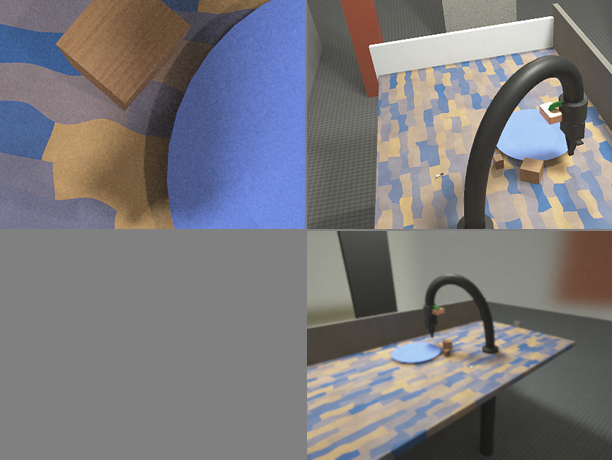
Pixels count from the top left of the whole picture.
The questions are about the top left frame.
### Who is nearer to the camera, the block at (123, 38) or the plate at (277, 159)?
block

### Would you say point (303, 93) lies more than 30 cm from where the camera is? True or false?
False.

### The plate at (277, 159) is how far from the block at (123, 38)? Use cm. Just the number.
12.9

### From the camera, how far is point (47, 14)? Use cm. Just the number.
18.8

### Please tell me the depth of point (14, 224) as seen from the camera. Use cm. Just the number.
17.4

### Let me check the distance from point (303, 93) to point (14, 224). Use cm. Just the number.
21.6

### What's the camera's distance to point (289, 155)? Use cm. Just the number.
19.3

